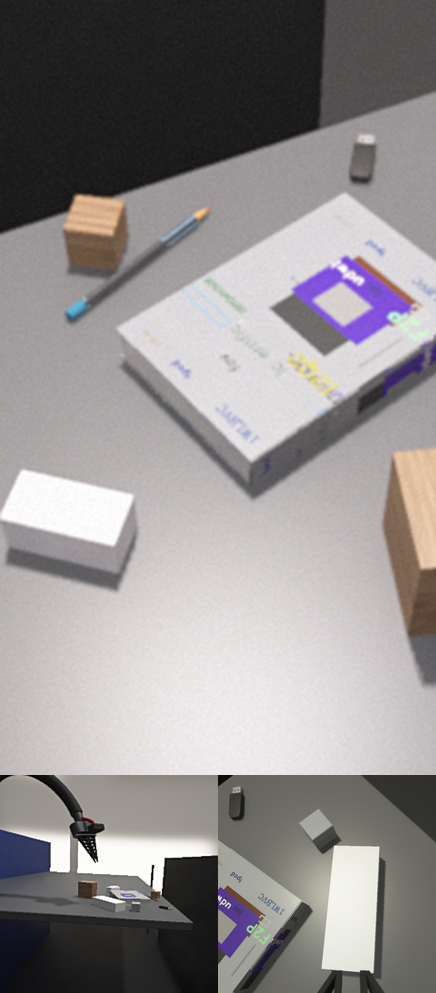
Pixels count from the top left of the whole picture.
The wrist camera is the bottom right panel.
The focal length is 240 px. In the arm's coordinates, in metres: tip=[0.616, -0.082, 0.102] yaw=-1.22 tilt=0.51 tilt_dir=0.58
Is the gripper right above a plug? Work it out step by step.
Plug: pixel (236, 803)
Spot straight below the gripper: (368, 961)
Offset right in the picture ≈ -0.183 m
Offset up in the picture ≈ 0.209 m
Picture right, in the arm's axes = (cos(yaw), sin(yaw)) = (cos(-1.22), sin(-1.22)) = (0.344, -0.939)
Picture up, in the arm's axes = (-sin(yaw), cos(yaw)) = (0.939, 0.344)
Move = offset right × picture right + offset up × picture up = -0.183 × (0.344, -0.939) + 0.209 × (0.939, 0.344) = (0.133, 0.244) m
New position = tip + move = (0.616, -0.082) + (0.133, 0.244) = (0.749, 0.162) m
Distance to move = √(0.133² + 0.244²) = 0.278 m
Lined up (within 0.02 m)? 0.278 ≥ 0.02, so no
